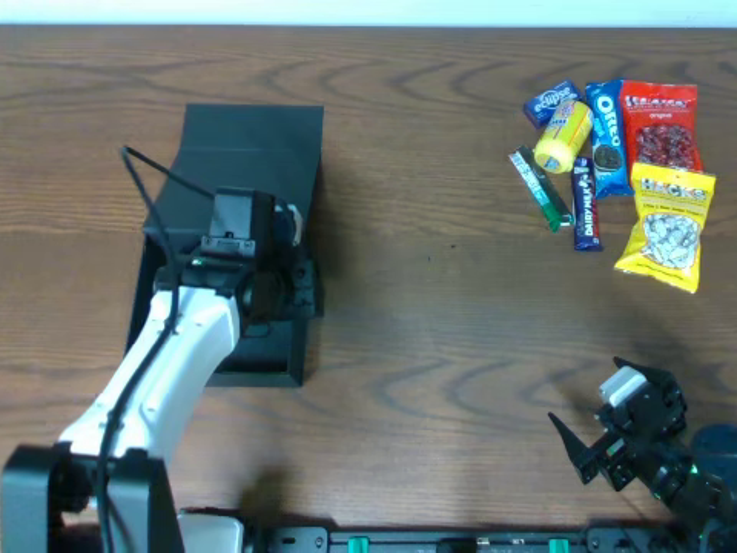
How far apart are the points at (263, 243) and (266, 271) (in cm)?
4.9
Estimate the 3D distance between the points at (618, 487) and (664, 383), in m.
0.12
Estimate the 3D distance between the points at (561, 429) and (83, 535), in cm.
46.4
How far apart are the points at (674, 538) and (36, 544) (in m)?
0.55
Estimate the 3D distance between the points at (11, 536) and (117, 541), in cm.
6.4
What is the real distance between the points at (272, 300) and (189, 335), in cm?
19.1
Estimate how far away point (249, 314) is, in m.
0.61
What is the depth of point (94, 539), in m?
0.45
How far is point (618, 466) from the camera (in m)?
0.70
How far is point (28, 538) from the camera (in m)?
0.41
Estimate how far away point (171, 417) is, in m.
0.48
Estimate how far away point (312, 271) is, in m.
0.77
